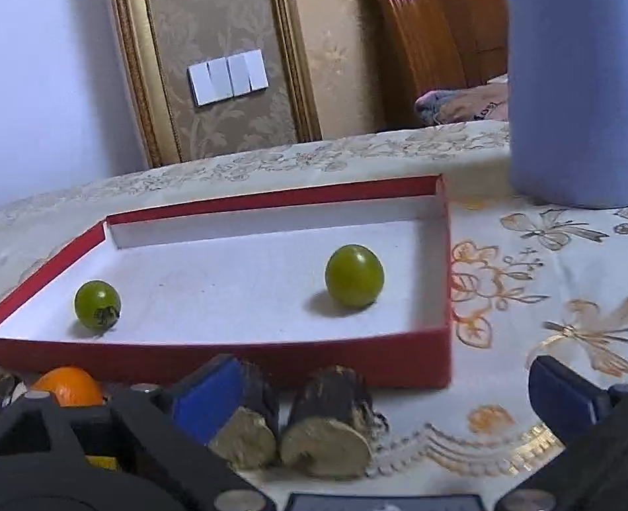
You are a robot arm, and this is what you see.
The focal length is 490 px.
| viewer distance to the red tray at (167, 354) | 23.3 cm |
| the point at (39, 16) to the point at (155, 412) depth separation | 76.0 cm |
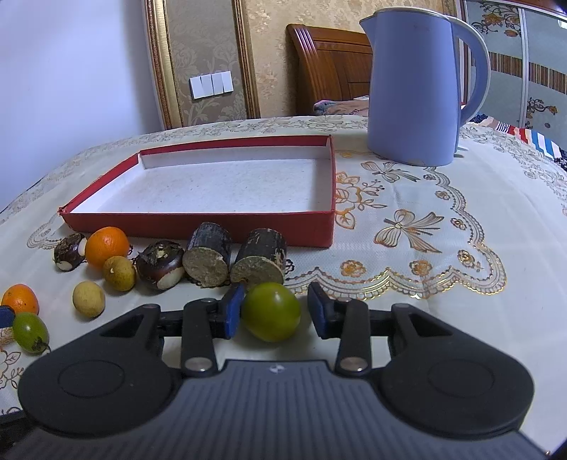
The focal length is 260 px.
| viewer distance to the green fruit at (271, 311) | 11.8 cm |
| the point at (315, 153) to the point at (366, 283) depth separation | 17.3 cm |
